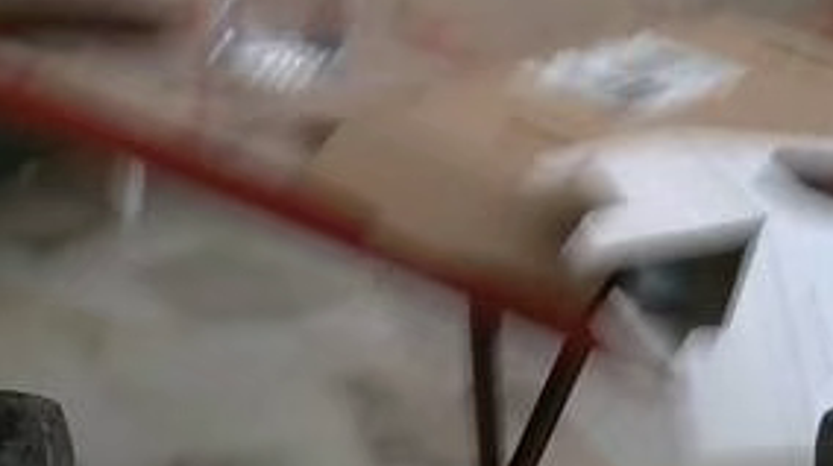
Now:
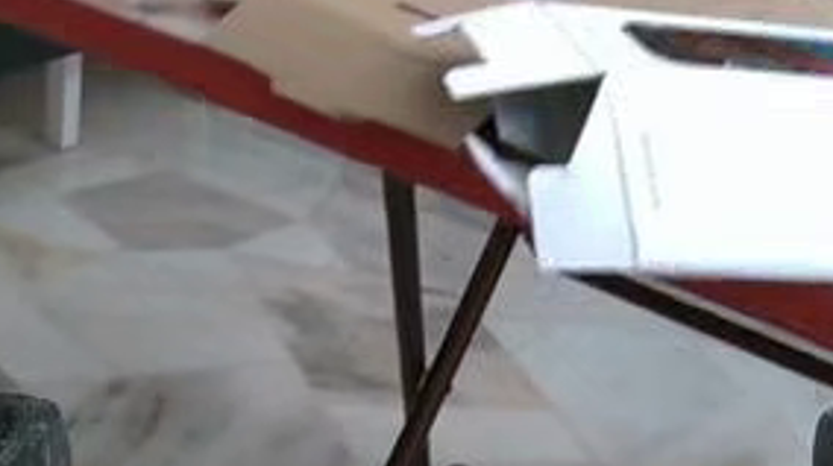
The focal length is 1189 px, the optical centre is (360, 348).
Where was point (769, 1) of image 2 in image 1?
out of view
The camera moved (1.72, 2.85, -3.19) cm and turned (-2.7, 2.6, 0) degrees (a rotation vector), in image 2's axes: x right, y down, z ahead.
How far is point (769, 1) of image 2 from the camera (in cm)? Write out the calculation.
Match in image 1: out of view, so can't triangulate
Estimated depth ≈ 50.3 cm
